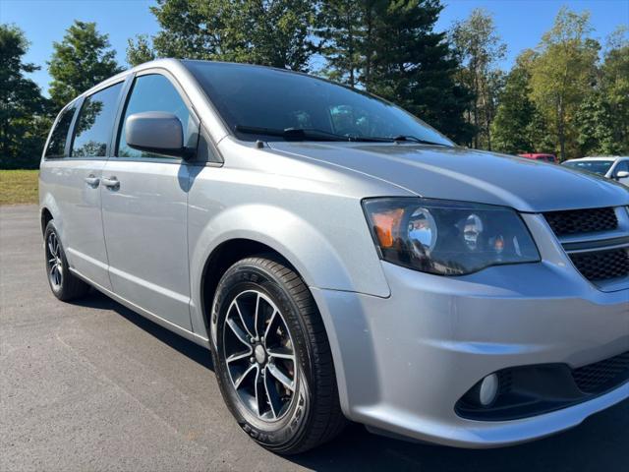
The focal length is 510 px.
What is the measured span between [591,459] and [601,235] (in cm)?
97

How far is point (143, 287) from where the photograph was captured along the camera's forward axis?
9.53ft

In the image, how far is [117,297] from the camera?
11.0 feet

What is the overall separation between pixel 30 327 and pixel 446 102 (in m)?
31.7

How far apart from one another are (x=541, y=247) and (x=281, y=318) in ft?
3.32

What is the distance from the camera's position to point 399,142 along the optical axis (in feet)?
9.45

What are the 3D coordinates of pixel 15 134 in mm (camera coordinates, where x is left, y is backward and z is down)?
(30054, -51062, -10216)

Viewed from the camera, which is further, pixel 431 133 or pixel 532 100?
pixel 532 100

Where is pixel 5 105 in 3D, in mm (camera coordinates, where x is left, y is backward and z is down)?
(31896, -52469, -13438)

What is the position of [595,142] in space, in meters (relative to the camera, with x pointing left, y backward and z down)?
(-27.63, -50.06, -9.24)

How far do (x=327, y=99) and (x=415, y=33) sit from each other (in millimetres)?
32564

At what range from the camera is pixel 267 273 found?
6.66 feet

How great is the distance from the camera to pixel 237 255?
7.79 feet

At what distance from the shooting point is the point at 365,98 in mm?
3488

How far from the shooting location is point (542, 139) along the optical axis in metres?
51.1

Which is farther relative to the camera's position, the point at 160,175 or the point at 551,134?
the point at 551,134

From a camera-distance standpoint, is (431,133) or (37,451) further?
(431,133)

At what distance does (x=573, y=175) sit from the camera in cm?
221

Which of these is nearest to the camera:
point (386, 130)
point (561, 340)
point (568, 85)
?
point (561, 340)

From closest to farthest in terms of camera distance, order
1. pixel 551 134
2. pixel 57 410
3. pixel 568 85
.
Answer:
pixel 57 410
pixel 568 85
pixel 551 134

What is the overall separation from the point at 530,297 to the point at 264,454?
1305 mm

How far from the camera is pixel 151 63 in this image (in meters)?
3.17

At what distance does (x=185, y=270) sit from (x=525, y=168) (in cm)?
166
